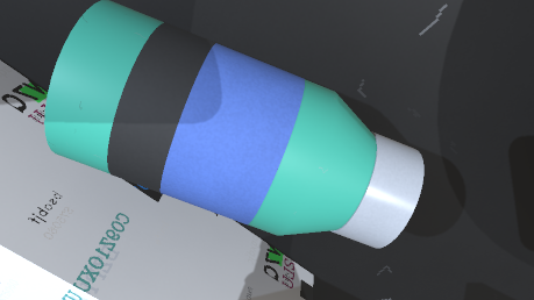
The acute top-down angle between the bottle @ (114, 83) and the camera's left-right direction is 21 degrees.
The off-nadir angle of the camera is 32 degrees.
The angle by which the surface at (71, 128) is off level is 1 degree.
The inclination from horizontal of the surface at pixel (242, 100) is 54 degrees.
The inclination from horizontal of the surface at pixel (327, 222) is 29 degrees.
